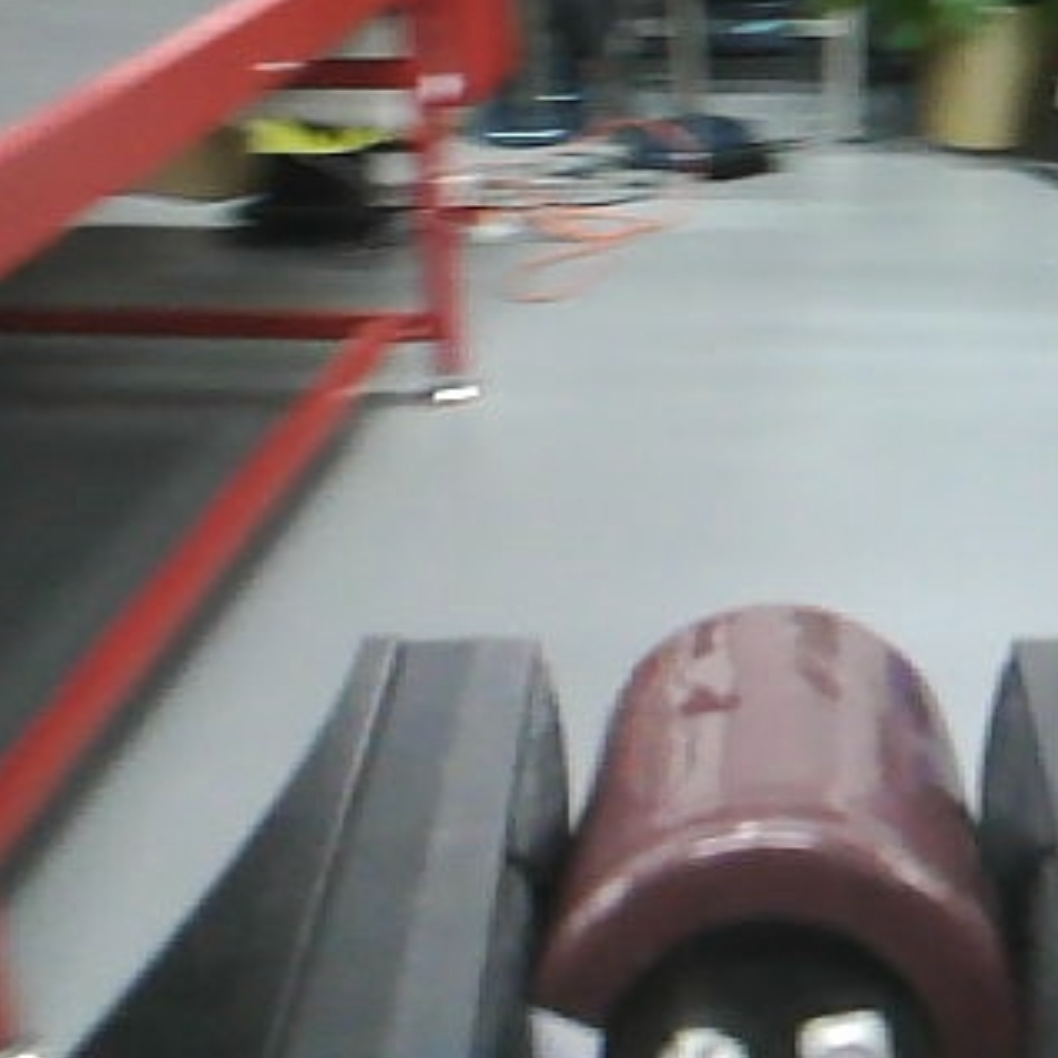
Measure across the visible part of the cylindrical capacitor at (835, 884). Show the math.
Actual size ≈ 2.2 cm
Edge pixels: (560, 884), (989, 884)
Size in pixels = 989 - 560 = 429 px
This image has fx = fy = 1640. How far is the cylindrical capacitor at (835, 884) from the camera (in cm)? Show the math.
Depth = focal length × actual size / size in pixels = 1640 × 2.2 / 429 = 8.4 cm
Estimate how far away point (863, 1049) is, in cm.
7.8
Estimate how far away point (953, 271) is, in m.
2.897
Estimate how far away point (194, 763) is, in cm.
178.1
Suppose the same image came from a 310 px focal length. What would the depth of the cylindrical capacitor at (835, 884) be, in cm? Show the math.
Depth = focal length × actual size / size in pixels = 310 × 2.2 / 429 = 1.6 cm
